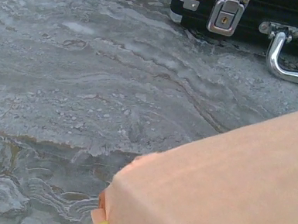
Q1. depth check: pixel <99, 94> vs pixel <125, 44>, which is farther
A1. pixel <125, 44>

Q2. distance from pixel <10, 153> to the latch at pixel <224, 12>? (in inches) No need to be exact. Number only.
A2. 8

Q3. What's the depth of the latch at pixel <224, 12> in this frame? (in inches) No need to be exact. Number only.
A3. 11

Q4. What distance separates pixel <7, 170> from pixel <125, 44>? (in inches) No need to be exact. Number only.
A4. 6

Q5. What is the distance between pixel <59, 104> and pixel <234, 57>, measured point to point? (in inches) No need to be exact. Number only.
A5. 7

